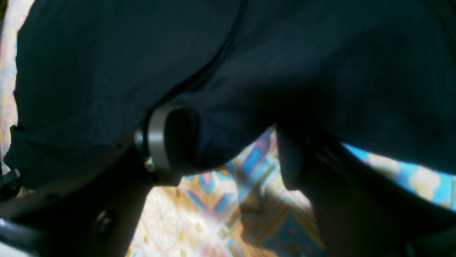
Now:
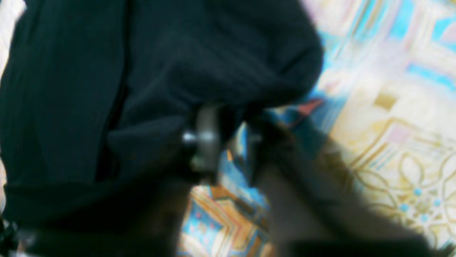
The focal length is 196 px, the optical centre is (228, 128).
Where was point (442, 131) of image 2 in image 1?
out of view
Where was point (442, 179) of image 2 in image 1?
out of view
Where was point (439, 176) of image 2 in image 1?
out of view
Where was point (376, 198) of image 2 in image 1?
out of view
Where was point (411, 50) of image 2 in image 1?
out of view
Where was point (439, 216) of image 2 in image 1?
out of view
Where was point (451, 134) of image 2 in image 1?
out of view
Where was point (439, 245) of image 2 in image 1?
out of view
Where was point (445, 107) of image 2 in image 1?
out of view
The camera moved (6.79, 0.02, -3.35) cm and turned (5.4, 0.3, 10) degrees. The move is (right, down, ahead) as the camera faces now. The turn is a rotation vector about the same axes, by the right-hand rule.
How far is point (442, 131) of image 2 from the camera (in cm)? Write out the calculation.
Same point in image 1: out of view, so can't triangulate
Depth: about 7.5 cm
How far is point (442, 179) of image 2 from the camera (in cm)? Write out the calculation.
Same point in image 1: out of view, so can't triangulate
Depth: about 7.6 cm
